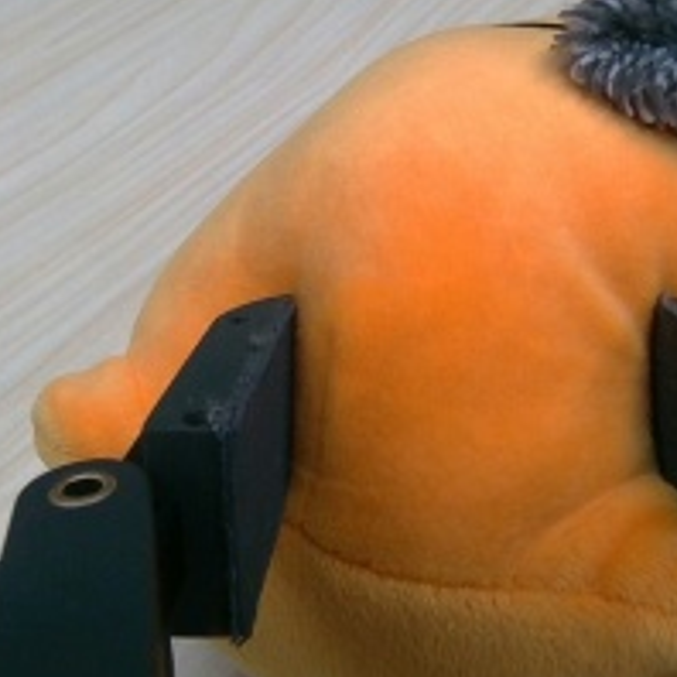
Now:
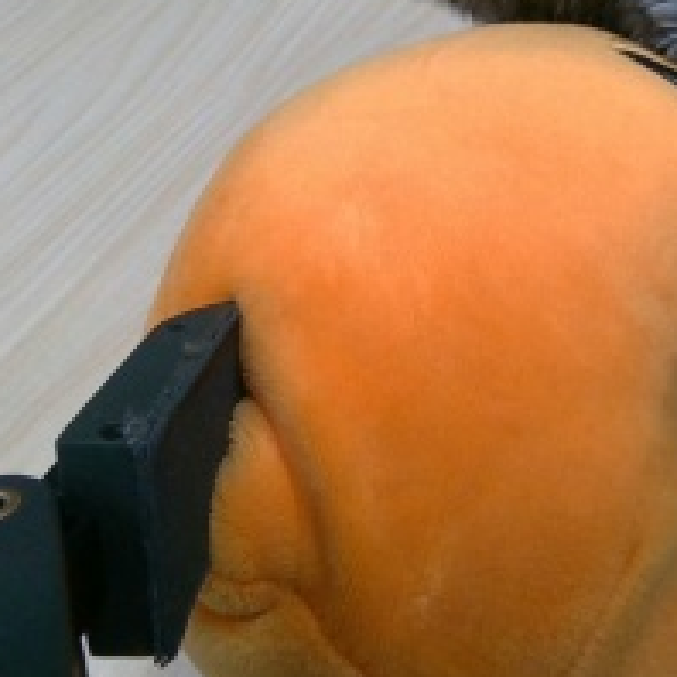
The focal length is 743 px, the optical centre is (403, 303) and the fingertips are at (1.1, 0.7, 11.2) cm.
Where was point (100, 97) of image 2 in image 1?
[207, 66]
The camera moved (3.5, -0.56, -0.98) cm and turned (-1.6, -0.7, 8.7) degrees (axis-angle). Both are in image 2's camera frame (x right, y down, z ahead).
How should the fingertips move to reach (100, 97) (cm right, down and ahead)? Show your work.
In image 1: (207, 66)
Lens distortion: small
Corrected for the turn = (207, 66) rotated by (1.6, 0.7, -8.7) degrees = (180, 76)
Parallax in x = 180 - 100 = 80 px
Pixels from centre = 180 - 403 = -223 px
Depth = (focal length * move right - pixels from centre * move ahead) / parallax = (743 * 3.5 - (-223) * (-0.98)) / 80 = (2600.5 - 218.54) / 80 = 2381.96 / 80 = 29.8 cm
Right of the camera = (x - centre x) * depth / focal length = (100 - 403) * 29.8 / 743 = -12.2 cm
Down from the camera = (y - centre y) * depth / focal length = (97 - 303) * 29.8 / 743 = -8.3 cm
Offset = (right, down, depth) - fingertips = (-12.2, -8.3, 29.8) - (1.1, 0.7, 11.2) = (-13.3, -9.0, 18.6) cm
Between the fingers? no
